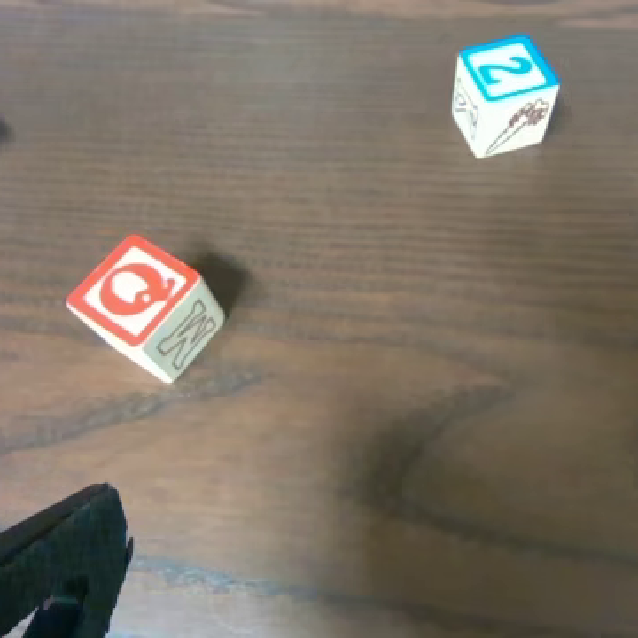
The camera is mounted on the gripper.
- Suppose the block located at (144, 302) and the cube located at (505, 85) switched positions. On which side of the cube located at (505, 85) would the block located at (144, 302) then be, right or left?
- right
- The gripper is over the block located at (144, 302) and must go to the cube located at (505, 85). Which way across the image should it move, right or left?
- right
